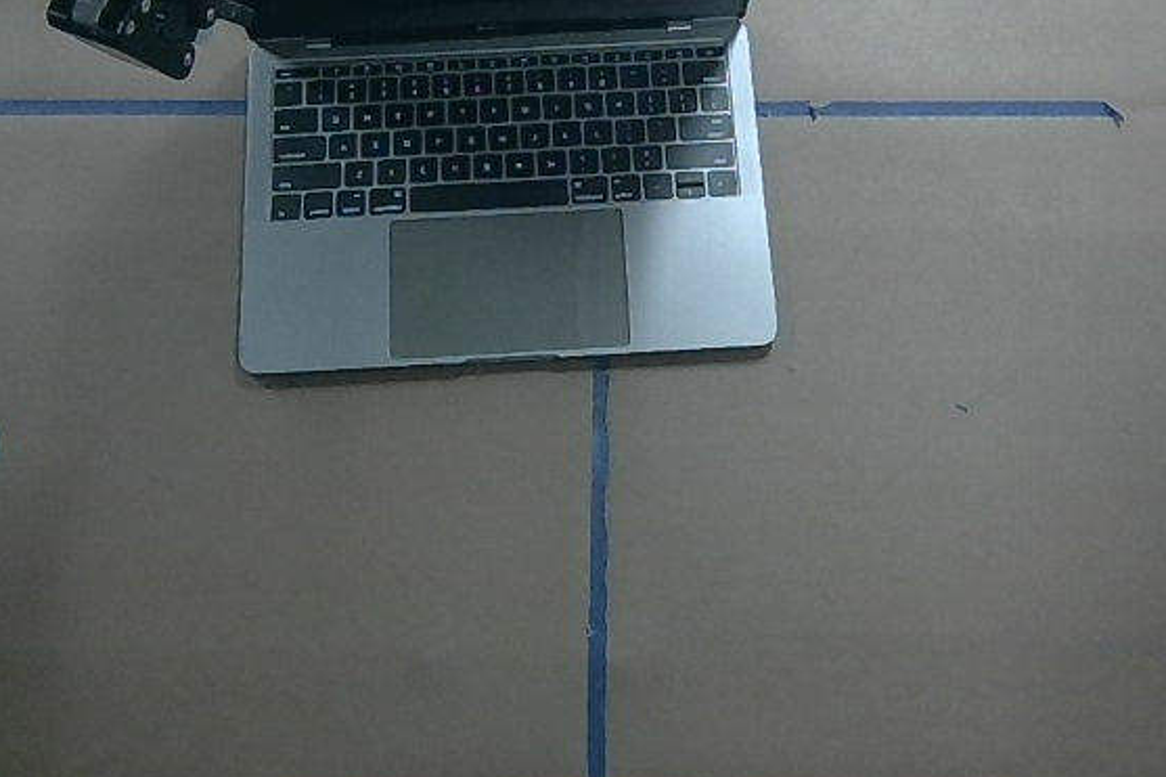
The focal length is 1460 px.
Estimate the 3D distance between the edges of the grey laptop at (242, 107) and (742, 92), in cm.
30.3
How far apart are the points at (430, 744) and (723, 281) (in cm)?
30.0
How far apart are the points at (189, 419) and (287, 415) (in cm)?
5.5
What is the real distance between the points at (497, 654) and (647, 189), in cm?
28.0
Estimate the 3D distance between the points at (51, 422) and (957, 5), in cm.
60.0
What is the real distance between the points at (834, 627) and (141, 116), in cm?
51.2
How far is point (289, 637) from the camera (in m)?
0.79
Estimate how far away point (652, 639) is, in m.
0.79
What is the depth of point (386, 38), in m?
0.90
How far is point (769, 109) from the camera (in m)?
0.90
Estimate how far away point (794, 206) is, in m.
0.88
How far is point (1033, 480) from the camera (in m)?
0.82
